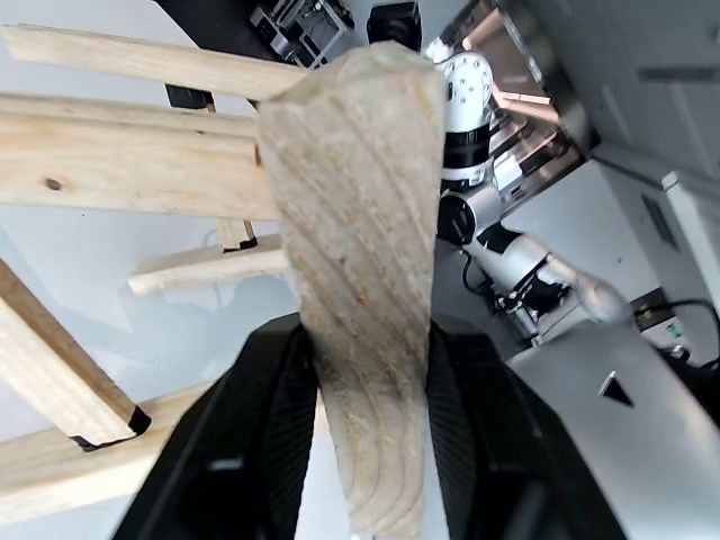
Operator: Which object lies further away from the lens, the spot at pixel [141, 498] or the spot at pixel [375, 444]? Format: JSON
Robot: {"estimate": "spot at pixel [375, 444]"}
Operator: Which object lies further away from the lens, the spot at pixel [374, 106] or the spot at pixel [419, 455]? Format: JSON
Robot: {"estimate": "spot at pixel [419, 455]"}
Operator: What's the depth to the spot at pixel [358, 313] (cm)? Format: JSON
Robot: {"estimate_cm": 7.5}
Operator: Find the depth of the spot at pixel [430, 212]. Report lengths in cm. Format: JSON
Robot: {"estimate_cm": 6.9}
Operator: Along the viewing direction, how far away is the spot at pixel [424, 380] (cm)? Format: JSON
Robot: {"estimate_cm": 8.2}
